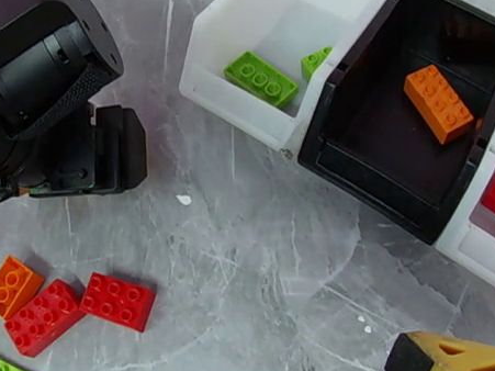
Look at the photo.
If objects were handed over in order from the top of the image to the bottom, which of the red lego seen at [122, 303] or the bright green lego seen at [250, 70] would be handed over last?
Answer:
the red lego
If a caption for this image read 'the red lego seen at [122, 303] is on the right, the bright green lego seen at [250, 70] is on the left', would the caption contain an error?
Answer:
yes
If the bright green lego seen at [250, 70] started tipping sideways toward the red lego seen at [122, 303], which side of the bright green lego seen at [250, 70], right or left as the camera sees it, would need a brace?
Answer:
left
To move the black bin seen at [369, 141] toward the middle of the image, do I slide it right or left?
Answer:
left
